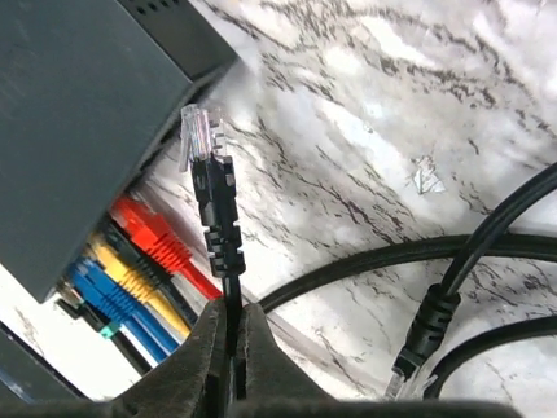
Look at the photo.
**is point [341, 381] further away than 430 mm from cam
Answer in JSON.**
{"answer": false}

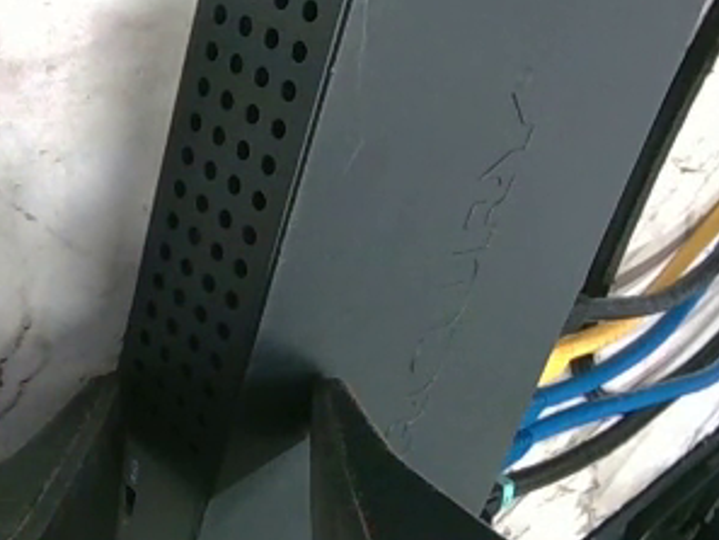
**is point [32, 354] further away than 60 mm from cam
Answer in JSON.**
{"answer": true}

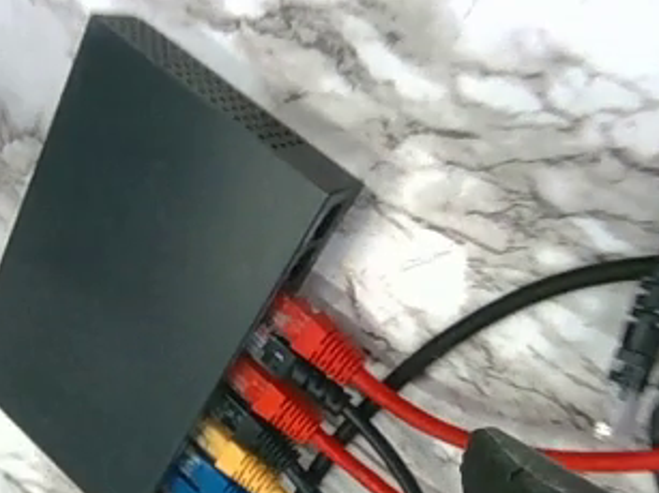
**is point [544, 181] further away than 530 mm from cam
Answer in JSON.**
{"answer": false}

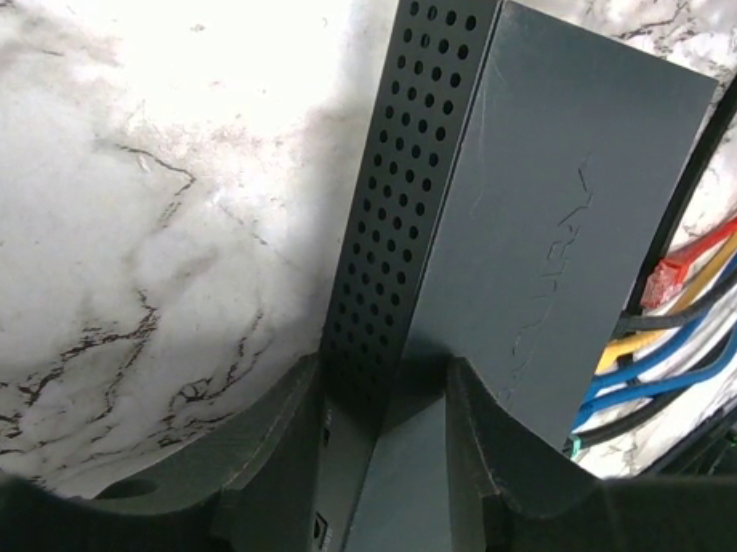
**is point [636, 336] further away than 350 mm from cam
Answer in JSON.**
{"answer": false}

